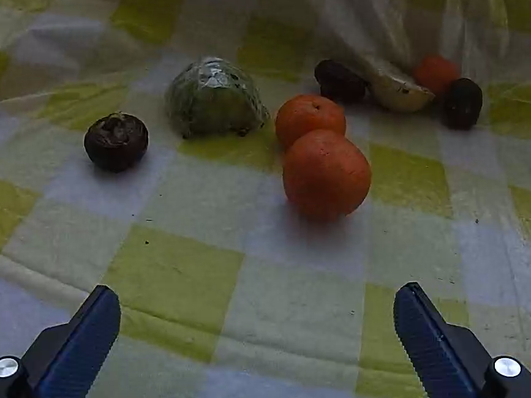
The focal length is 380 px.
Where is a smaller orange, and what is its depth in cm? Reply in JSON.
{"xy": [310, 117], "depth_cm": 20.7}
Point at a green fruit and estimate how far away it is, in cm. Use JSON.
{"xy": [212, 98], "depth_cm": 21.7}
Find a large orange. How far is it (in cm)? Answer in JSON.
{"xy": [325, 174], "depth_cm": 17.0}
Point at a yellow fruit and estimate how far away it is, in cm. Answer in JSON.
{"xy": [400, 89], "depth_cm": 24.7}
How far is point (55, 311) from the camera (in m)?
0.137
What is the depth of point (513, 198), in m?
0.227
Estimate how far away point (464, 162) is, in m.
0.249
